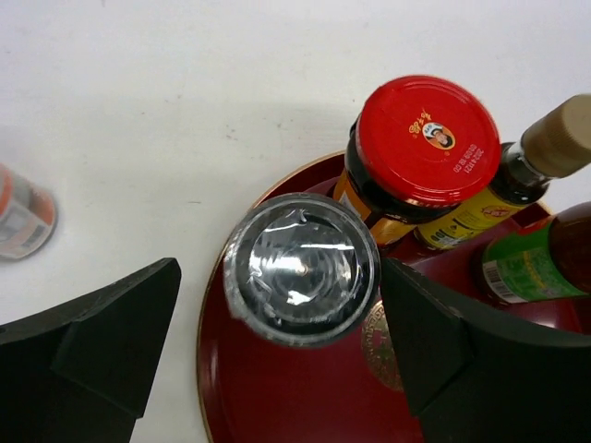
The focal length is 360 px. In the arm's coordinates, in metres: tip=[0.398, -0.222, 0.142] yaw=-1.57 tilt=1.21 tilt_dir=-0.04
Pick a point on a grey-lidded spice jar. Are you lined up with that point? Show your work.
Grey-lidded spice jar: pixel (302, 257)
Where the gripper would land if lowered vertically: (277, 266)
Gap right in the picture ≈ 0.009 m
Gap up in the picture ≈ 0.002 m
Picture right, in the arm's axes = (cos(yaw), sin(yaw)) = (cos(-1.57), sin(-1.57)) = (0.001, -1.000)
Picture up, in the arm's axes = (-sin(yaw), cos(yaw)) = (1.000, 0.001)
Move = gap right × picture right + gap up × picture up = 0.009 × (0.001, -1.000) + 0.002 × (1.000, 0.001) = (0.002, -0.009) m
Target = tip + move = (0.398, -0.222) + (0.002, -0.009) = (0.400, -0.231) m
Length of the move = √(0.002² + (-0.009)²) = 0.009 m
Lined up (within 0.02 m)? 0.009 < 0.02, so yes
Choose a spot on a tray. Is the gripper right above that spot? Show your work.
Tray: pixel (265, 391)
Where the gripper would land if lowered vertically: (277, 266)
Gap right in the picture ≈ 0.000 m
Gap up in the picture ≈ -0.060 m
Picture right, in the arm's axes = (cos(yaw), sin(yaw)) = (cos(-1.57), sin(-1.57)) = (0.001, -1.000)
Picture up, in the arm's axes = (-sin(yaw), cos(yaw)) = (1.000, 0.001)
Move = gap right × picture right + gap up × picture up = 0.000 × (0.001, -1.000) + (-0.060) × (1.000, 0.001) = (-0.060, 0.000) m
Target = tip + move = (0.398, -0.222) + (-0.060, 0.000) = (0.338, -0.222) m
Length of the move = √((-0.060)² + 0.000²) = 0.060 m
Lined up (within 0.02 m)? 0.060 ≥ 0.02, so no
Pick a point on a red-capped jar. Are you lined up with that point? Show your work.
Red-capped jar: pixel (423, 149)
Where the gripper would land if lowered vertically: (277, 266)
Gap right in the picture ≈ 0.063 m
Gap up in the picture ≈ 0.051 m
Picture right, in the arm's axes = (cos(yaw), sin(yaw)) = (cos(-1.57), sin(-1.57)) = (0.001, -1.000)
Picture up, in the arm's axes = (-sin(yaw), cos(yaw)) = (1.000, 0.001)
Move = gap right × picture right + gap up × picture up = 0.063 × (0.001, -1.000) + 0.051 × (1.000, 0.001) = (0.051, -0.063) m
Target = tip + move = (0.398, -0.222) + (0.051, -0.063) = (0.449, -0.285) m
Length of the move = √(0.051² + (-0.063)²) = 0.081 m
Lined up (within 0.02 m)? 0.081 ≥ 0.02, so no
